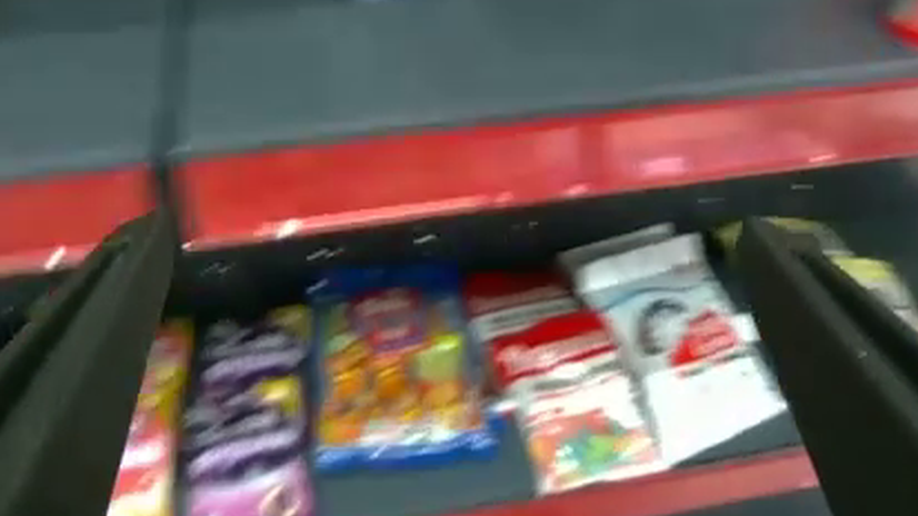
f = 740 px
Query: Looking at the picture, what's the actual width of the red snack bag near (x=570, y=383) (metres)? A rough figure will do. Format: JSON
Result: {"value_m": 0.11}
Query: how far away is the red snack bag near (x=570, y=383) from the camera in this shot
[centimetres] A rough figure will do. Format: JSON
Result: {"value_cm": 69}
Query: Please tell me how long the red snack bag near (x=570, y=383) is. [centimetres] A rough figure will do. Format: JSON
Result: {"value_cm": 16}
